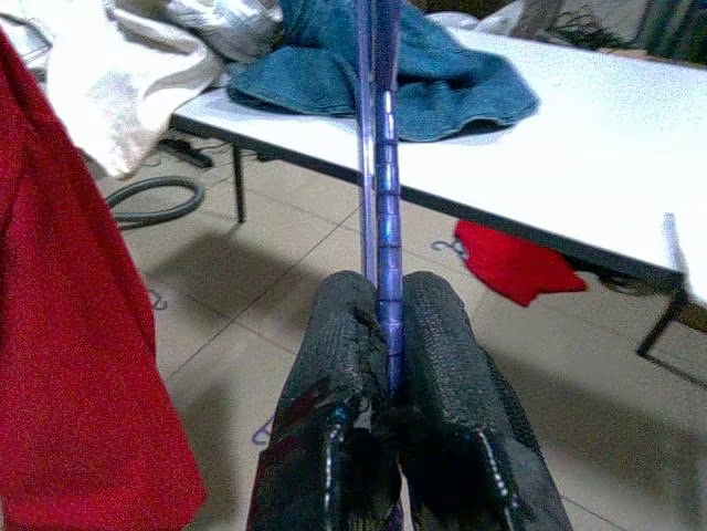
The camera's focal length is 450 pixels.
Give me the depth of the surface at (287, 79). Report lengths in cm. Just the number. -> 50.9
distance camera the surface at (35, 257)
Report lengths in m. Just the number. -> 0.307
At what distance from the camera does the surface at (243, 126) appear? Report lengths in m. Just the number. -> 0.480
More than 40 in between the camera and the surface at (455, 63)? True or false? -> false
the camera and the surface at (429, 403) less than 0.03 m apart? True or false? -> false
